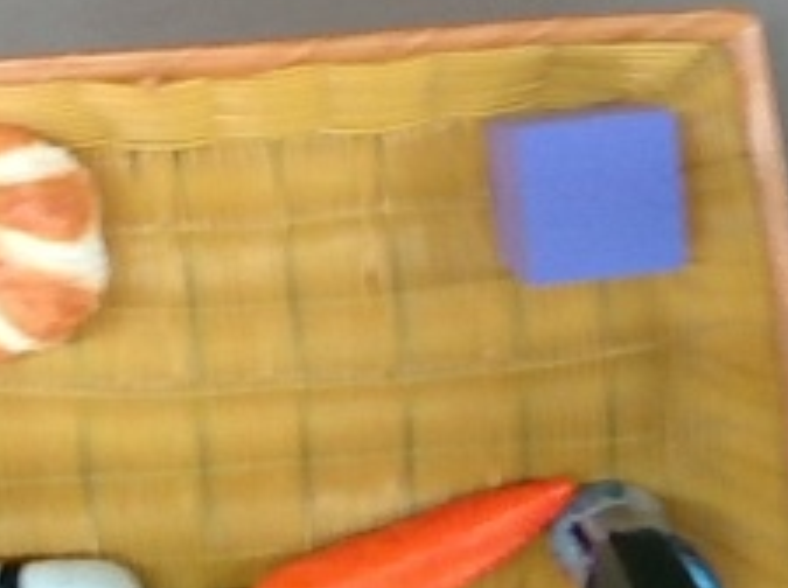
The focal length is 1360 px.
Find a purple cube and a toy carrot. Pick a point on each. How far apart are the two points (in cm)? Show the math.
Purple cube: at (590, 187), depth ≈ 50.6 cm
Toy carrot: at (379, 575), depth ≈ 54.0 cm
Difference across the image ≈ 17.4 cm
Depth difference = 54.0 - 50.6 = 3.4 cm
Straight-line distance = sqrt(difference across the image^2 + depth difference^2) = sqrt(17.4^2 + 3.4^2) = 17.7 cm
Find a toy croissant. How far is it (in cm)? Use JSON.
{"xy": [12, 278], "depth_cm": 51.8}
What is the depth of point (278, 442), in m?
0.57
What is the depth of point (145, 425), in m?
0.57
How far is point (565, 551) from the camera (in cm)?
53.9
